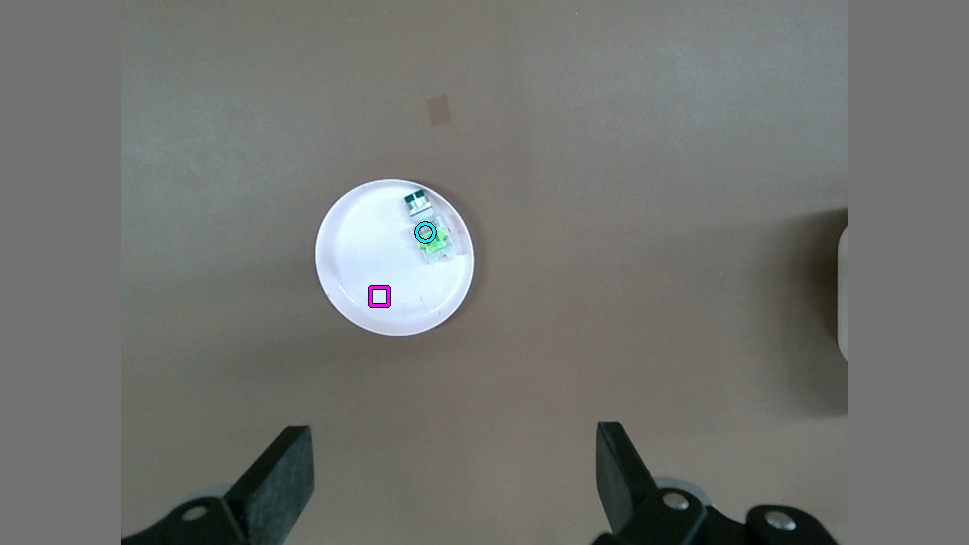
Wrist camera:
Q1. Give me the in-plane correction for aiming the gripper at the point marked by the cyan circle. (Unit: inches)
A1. left by 2.4 in, then up by 2.0 in

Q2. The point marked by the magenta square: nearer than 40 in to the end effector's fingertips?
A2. yep

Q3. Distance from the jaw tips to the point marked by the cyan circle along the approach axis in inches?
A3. ~15.1 in

